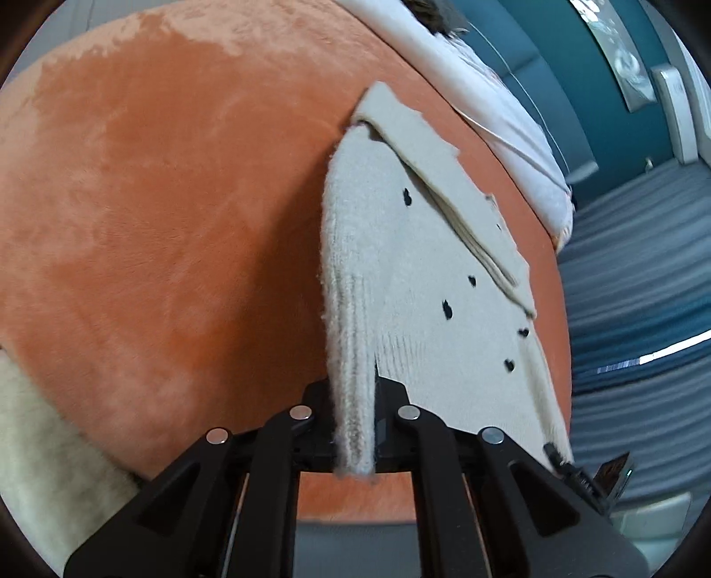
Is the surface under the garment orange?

Yes

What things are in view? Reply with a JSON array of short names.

["cream knit garment with dark spots", "orange bedspread", "black gripper", "white bedding", "blue-grey curtain", "teal wall", "fluffy pale rug"]

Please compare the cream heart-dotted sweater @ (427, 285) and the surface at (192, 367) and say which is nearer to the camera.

The surface at (192, 367).

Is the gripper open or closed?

Nearly closed, with fabric between its jaws

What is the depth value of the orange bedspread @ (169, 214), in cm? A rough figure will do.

Approximately 15cm.

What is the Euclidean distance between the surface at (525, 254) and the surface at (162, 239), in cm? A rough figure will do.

Approximately 87cm.

